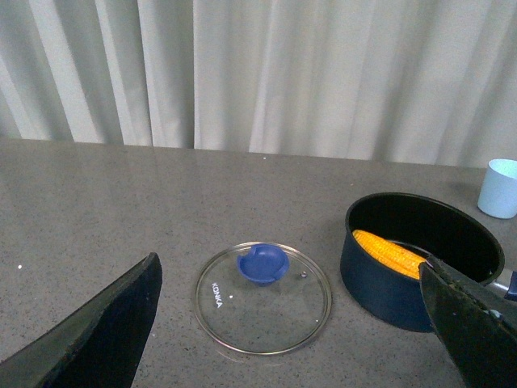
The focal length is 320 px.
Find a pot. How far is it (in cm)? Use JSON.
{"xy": [428, 226], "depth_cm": 44.3}
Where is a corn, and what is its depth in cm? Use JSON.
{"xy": [405, 262], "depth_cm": 36.8}
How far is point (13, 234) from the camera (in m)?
0.491
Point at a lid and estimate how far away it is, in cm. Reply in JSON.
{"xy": [252, 317], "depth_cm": 36.9}
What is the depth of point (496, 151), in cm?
69.9
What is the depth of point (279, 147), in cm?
74.2
